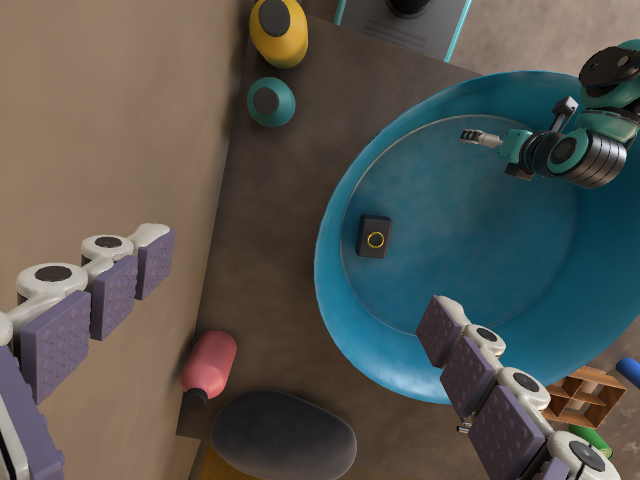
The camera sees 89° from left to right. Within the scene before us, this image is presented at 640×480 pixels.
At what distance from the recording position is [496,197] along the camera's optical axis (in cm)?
78.5

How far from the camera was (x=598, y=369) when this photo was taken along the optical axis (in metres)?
0.985

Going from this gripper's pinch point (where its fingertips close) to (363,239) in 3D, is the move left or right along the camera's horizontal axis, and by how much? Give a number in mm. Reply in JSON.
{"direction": "right", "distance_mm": 110}

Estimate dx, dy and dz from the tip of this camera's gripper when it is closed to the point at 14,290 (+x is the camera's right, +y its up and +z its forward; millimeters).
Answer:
(-200, -14, 74)

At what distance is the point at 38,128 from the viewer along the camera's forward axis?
20.7 centimetres

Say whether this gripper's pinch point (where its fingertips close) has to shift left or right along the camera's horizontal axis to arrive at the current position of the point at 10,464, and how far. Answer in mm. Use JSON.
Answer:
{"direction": "left", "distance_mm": 38}

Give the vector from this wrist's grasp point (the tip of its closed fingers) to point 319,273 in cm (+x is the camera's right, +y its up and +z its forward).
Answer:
(0.6, -4.8, 51.4)

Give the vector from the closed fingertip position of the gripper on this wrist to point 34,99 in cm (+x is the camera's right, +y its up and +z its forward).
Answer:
(-16.6, 10.5, 5.0)

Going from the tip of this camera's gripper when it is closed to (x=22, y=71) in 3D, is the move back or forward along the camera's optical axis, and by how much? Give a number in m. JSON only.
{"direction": "forward", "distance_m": 0.038}

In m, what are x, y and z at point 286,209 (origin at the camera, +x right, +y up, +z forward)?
(-0.081, 0.074, 0.792)

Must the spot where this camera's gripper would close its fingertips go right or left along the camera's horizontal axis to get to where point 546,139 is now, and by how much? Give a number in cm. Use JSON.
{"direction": "right", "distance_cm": 34.7}

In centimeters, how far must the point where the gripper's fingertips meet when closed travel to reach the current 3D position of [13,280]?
21.0

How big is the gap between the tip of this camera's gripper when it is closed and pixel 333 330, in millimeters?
590

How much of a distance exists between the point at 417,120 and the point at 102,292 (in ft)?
2.206

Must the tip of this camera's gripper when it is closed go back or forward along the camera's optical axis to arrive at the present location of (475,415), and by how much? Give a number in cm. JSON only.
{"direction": "back", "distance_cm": 3.6}

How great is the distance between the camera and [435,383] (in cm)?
81.3

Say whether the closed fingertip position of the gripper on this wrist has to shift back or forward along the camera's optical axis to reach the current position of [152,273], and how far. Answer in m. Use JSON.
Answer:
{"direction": "back", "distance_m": 0.023}

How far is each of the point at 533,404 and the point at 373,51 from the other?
730 mm

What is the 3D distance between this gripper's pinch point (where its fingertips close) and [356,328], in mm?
697
